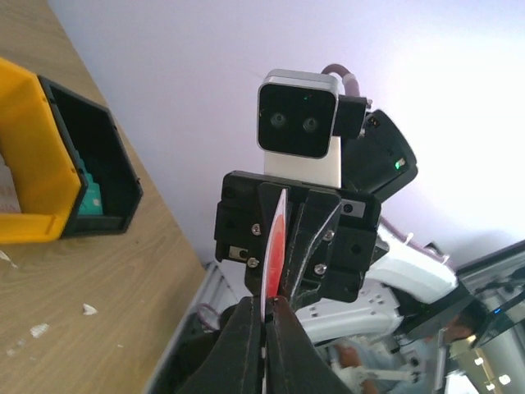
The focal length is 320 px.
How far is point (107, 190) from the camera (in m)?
0.46
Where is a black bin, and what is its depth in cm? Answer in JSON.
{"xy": [88, 131], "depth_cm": 45.8}
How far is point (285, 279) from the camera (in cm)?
13.2
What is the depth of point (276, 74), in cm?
17.6
